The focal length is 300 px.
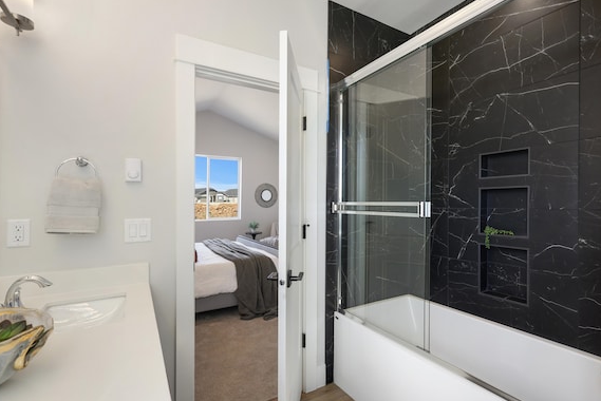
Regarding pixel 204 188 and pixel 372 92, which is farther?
pixel 204 188

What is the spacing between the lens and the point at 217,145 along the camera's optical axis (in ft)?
19.7

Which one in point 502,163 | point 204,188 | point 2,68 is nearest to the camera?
point 2,68

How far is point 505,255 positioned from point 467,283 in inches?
12.9

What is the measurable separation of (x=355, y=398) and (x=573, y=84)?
2.22 metres

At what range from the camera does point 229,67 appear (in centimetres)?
174

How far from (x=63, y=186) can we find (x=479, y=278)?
97.3 inches

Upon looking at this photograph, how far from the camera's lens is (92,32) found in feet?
4.75

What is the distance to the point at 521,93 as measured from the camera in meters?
1.85

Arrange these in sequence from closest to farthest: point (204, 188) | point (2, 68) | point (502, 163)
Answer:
1. point (2, 68)
2. point (502, 163)
3. point (204, 188)

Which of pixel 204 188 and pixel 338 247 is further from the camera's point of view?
pixel 204 188

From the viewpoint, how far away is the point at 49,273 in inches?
53.1

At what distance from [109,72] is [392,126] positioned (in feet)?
5.32

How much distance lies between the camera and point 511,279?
1925 mm

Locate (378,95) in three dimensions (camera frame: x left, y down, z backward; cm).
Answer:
(-53, -71, -203)

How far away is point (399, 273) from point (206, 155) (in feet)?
15.8

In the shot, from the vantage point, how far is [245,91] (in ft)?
14.4

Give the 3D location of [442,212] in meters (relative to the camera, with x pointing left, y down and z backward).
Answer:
(-1.11, 0.10, -2.33)

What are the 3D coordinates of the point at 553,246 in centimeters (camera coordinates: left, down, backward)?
(-146, 27, -170)

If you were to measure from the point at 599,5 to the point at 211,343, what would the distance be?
346cm

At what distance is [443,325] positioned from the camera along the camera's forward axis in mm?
2140

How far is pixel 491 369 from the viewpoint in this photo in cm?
181

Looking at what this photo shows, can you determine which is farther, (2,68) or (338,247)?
(338,247)
